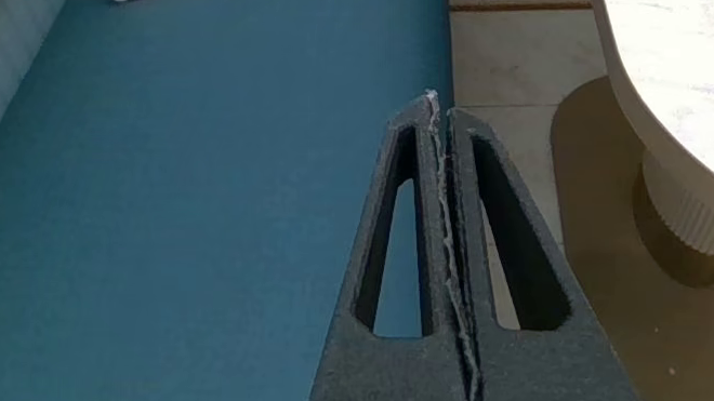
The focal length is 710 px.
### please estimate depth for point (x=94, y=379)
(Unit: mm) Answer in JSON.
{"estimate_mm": 637}

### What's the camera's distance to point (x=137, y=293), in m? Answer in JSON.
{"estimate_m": 0.689}

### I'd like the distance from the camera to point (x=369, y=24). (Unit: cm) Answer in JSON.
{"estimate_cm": 92.1}

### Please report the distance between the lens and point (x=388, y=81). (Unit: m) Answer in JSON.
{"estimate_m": 0.845}

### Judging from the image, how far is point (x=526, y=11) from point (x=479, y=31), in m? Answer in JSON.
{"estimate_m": 0.140}

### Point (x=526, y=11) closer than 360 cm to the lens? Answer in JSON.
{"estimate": true}

